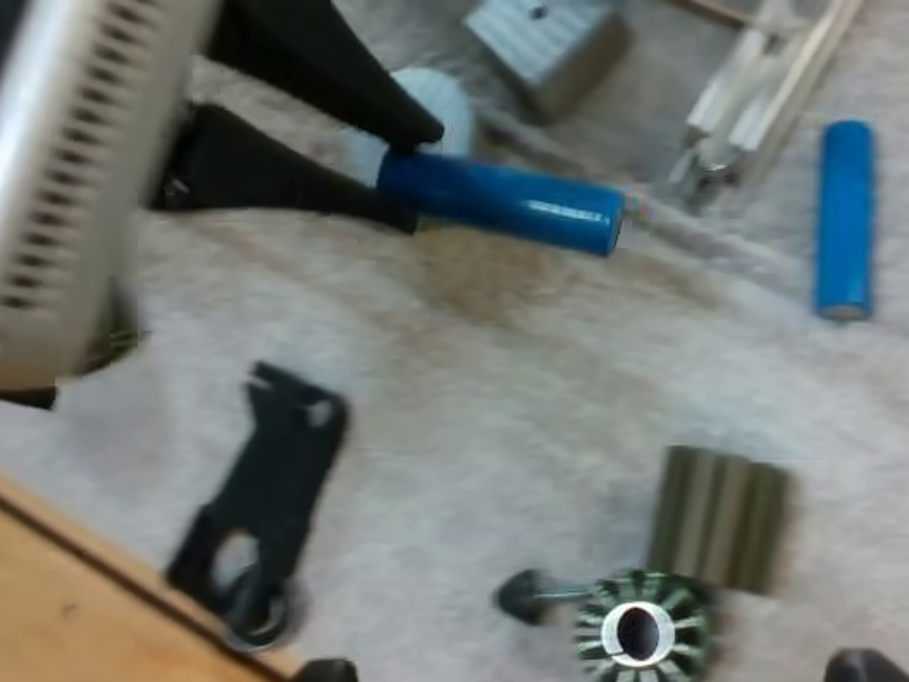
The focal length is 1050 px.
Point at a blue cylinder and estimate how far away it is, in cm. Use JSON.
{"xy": [498, 198], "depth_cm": 27.2}
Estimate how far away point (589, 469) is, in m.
0.366
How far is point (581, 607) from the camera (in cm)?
32.2
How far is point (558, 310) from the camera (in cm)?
38.0
